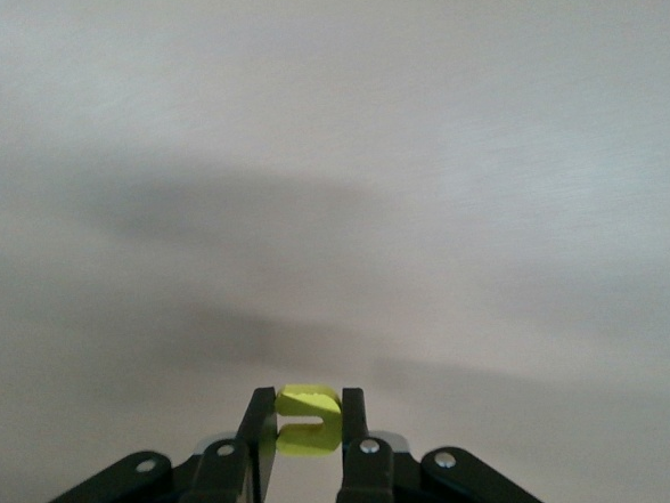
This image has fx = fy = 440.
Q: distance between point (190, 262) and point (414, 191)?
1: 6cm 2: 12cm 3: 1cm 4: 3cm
2
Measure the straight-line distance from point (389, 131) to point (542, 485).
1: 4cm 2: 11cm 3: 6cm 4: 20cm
4
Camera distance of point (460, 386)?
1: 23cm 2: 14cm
1
